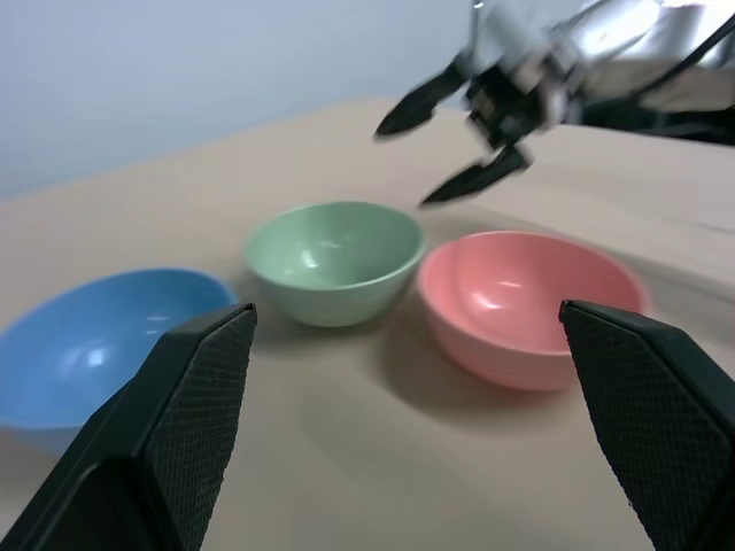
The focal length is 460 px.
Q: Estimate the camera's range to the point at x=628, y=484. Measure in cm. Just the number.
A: 7.8
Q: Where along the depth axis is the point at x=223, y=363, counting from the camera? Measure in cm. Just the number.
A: 8.1
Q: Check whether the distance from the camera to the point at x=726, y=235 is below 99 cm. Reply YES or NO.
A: YES
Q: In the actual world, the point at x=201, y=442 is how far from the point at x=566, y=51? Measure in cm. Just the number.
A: 33.7
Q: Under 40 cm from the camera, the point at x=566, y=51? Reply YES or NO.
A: YES
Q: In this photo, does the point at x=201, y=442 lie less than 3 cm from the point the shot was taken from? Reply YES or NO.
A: NO
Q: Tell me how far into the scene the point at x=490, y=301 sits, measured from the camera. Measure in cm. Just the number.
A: 33.9
